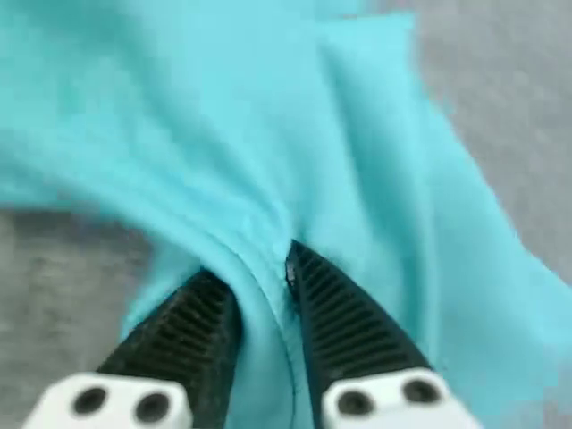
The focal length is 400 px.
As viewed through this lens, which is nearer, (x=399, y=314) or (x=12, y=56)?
(x=12, y=56)

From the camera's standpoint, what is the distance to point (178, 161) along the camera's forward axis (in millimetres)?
129

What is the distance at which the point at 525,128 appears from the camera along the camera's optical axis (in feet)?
0.537

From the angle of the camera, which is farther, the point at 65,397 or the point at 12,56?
the point at 12,56

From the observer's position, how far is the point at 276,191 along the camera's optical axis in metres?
0.133

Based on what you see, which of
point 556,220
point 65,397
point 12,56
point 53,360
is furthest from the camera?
point 556,220

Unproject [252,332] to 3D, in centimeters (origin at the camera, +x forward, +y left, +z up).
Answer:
(11.8, 0.8, -3.6)

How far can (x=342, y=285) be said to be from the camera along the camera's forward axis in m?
0.109

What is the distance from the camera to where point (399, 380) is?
0.077 meters

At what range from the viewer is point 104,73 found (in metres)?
0.126

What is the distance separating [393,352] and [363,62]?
0.307ft

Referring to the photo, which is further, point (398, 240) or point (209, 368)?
point (398, 240)

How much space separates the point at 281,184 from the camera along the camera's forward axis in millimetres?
134

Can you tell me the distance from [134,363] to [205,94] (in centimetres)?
8.0

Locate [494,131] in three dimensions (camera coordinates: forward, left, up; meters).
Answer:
(0.161, -0.085, 0.030)

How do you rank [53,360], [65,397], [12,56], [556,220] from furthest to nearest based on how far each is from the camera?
[556,220]
[53,360]
[12,56]
[65,397]

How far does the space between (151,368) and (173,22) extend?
98mm

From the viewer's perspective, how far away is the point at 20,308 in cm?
13.9

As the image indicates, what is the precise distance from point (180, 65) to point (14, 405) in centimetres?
13.3

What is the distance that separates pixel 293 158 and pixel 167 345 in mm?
71

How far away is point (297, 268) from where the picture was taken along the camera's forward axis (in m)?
0.119

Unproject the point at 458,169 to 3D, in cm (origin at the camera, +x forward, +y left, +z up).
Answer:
(14.7, -6.4, 1.4)

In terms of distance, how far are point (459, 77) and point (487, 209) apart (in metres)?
0.051
